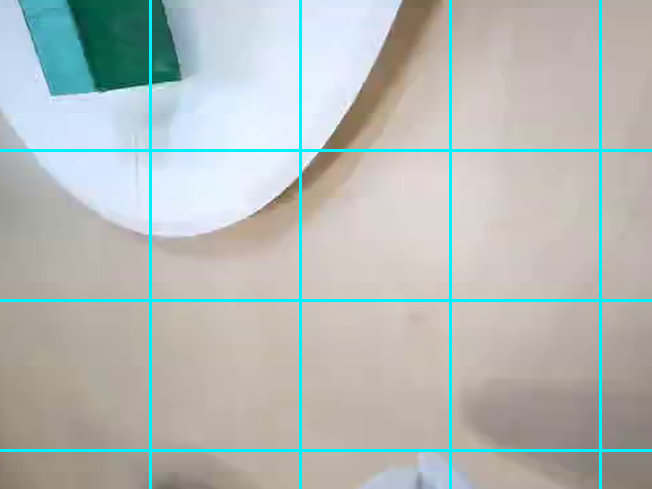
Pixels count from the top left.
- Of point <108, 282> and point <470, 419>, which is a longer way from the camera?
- Point <108, 282>.
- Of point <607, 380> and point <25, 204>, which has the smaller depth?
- Point <607, 380>.
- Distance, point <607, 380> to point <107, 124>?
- 5.2 inches.
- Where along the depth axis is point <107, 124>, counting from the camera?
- 5.1 inches.
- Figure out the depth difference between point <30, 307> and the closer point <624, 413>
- 5.3 inches.
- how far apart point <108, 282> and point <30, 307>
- 3.2 inches.
